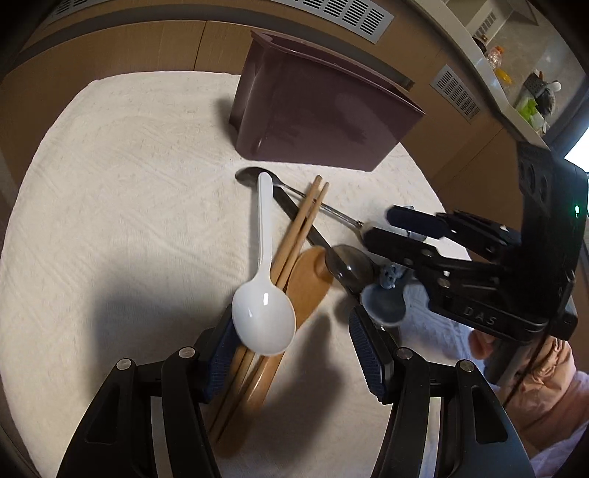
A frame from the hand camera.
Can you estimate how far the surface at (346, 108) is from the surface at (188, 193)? The segment joining the surface at (188, 193) and the surface at (346, 108) has a length of 0.145 m.
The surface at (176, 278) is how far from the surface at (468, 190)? A straight line from the surface at (468, 190) to the surface at (176, 278) would be 0.894 m long.
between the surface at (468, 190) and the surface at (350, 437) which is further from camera From the camera's viewpoint, the farther of the surface at (468, 190) and the surface at (350, 437) is the surface at (468, 190).
